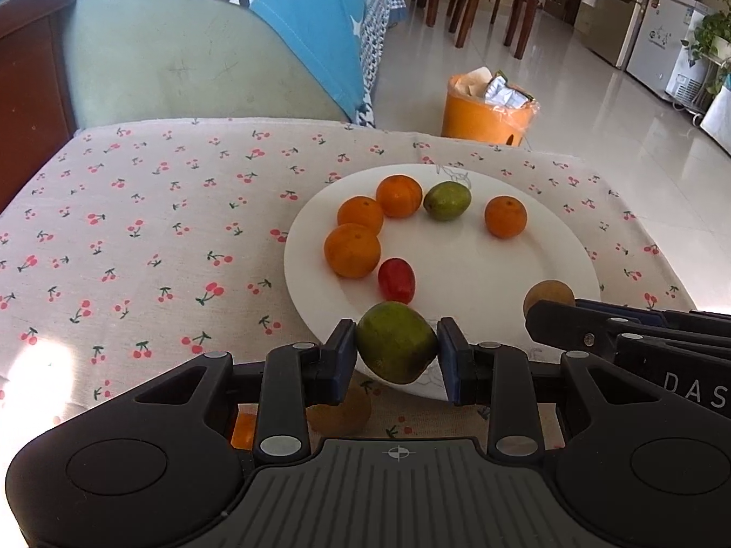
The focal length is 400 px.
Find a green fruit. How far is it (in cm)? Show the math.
Location: (398, 343)
Endpoints: (366, 313), (424, 371)
Span in the image = sqrt((424 - 366)**2 + (371 - 313)**2) = 82 px
Actual span ~ 2.9 cm
Depth = focal length * actual span / span in the image = 400 * 2.9 / 82 = 14.1 cm
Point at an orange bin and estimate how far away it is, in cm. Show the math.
Location: (469, 120)
Endpoints: (445, 105), (533, 118)
Span in the image = sqrt((533 - 445)**2 + (118 - 105)**2) = 89 px
Actual span ~ 18.3 cm
Depth = focal length * actual span / span in the image = 400 * 18.3 / 89 = 82.2 cm
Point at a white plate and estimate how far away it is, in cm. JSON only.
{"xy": [475, 278], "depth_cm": 25.7}
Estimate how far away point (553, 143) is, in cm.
124.2
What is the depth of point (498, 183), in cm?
32.8
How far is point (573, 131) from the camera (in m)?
1.375
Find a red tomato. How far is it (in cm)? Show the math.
Location: (394, 273)
Endpoints: (378, 281), (414, 281)
Span in the image = 414 - 378 = 36 px
Actual span ~ 2.1 cm
Depth = focal length * actual span / span in the image = 400 * 2.1 / 36 = 23.3 cm
